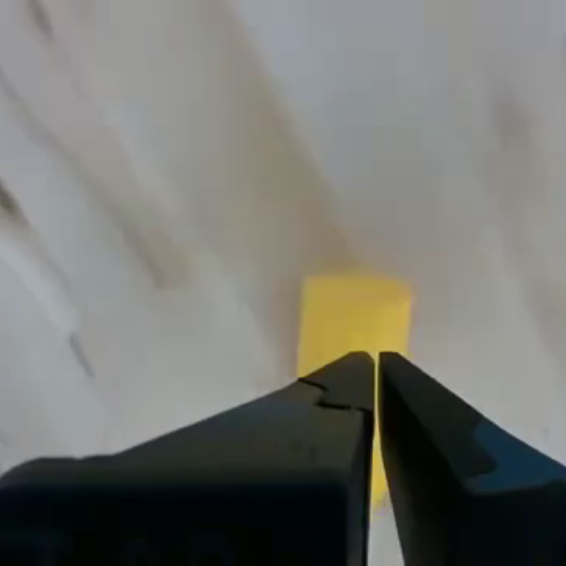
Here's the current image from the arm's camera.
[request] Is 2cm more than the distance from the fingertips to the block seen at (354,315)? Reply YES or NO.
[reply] NO
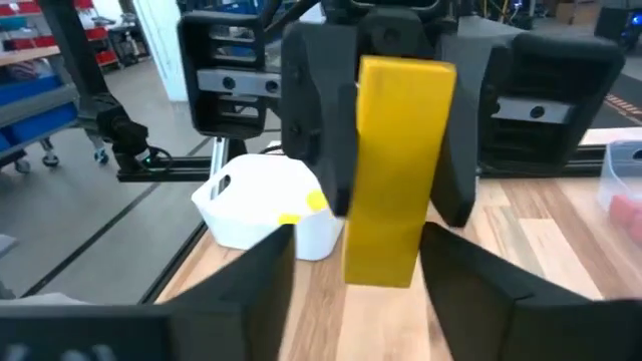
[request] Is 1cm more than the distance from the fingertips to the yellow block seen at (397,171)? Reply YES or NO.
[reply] NO
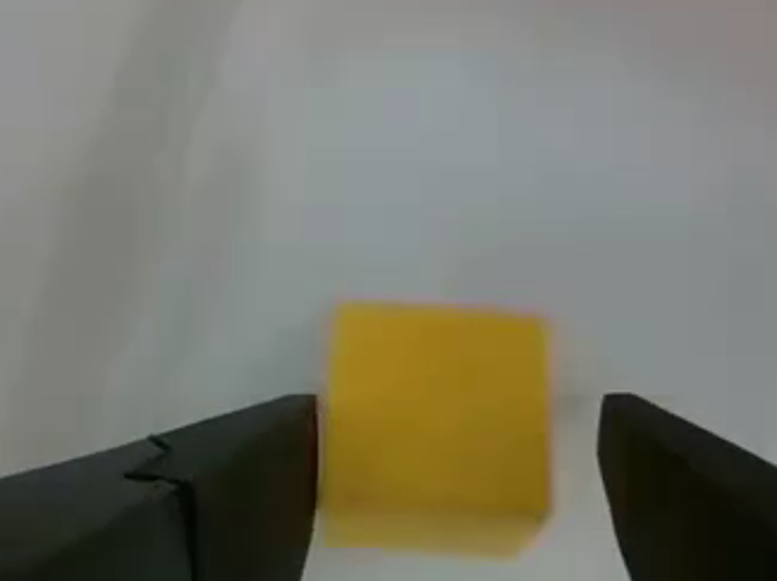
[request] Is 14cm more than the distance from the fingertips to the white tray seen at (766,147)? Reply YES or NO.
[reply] YES
